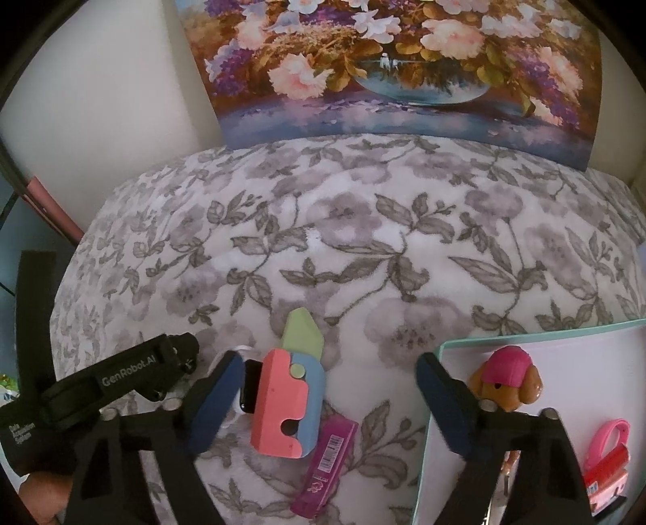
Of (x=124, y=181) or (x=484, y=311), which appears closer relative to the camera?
(x=484, y=311)

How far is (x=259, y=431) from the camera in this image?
0.126 m

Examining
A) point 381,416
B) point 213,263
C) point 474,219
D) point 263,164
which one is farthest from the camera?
point 263,164

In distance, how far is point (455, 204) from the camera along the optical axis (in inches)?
8.04

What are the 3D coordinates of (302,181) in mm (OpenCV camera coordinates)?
(-28, -116, 262)

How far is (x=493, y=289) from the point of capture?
0.526 ft

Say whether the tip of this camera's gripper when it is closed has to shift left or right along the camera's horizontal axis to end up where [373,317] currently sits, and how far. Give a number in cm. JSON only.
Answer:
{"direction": "right", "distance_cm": 3.2}

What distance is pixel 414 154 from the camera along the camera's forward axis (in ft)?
0.816

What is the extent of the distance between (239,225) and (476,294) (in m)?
0.235

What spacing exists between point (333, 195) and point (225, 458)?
256 mm

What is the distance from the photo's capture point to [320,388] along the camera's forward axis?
0.150m

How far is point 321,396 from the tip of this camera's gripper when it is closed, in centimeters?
4.2

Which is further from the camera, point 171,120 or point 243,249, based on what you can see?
point 171,120

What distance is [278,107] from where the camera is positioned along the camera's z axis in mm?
278

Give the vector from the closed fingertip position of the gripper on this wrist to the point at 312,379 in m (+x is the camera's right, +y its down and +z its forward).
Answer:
(-0.010, 0.023, 0.019)

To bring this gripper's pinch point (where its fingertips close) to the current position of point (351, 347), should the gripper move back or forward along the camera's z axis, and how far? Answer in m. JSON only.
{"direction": "forward", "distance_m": 0.038}

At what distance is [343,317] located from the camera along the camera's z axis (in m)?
0.178

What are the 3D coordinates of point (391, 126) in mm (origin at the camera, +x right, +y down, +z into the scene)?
(84, -206, 269)

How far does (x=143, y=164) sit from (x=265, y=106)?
421 mm

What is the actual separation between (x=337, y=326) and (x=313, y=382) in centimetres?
4.5

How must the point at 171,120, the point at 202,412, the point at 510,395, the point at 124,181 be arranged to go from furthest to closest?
the point at 124,181 > the point at 171,120 > the point at 510,395 > the point at 202,412

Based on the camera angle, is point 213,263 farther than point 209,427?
Yes

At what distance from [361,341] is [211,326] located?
0.426 ft

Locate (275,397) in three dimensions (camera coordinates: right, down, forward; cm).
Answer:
(-3.1, 6.8, 13.6)

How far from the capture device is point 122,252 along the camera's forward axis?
0.301m

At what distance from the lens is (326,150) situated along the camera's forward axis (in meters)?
0.283

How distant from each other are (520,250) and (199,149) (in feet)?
1.858
